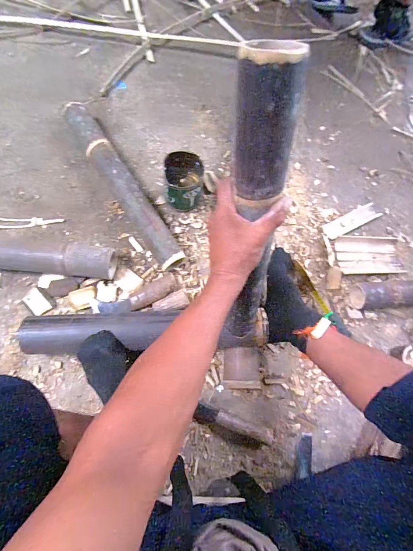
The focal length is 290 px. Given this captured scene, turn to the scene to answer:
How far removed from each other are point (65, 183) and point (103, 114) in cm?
23.2

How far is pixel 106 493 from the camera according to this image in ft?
0.67

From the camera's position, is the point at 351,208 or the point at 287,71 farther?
the point at 351,208

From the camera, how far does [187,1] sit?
2.995ft

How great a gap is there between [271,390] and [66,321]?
0.48 m

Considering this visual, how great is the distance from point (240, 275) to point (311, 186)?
56.6 cm

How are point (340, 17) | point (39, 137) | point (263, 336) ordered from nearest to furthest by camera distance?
point (263, 336)
point (39, 137)
point (340, 17)

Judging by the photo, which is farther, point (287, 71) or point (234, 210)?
point (234, 210)

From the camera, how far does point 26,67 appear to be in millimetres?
798

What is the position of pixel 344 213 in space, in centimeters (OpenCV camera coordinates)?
(38.9, -17.4, 81.6)

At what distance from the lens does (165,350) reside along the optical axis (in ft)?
1.01

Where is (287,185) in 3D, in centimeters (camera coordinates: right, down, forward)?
(22.8, -25.3, 81.7)

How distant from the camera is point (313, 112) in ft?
2.92

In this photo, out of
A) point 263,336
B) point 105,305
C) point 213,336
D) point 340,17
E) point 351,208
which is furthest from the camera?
point 340,17

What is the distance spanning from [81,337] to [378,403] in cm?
55.1

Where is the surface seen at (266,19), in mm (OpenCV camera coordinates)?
(204, -866, 978)

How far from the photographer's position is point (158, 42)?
870mm

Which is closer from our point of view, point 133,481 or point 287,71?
point 133,481

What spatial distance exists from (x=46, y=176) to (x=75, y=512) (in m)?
0.75

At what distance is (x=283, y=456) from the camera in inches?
24.78

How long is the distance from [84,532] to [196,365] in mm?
163

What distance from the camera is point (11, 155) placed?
735 mm

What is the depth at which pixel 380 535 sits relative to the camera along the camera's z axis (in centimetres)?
43.0
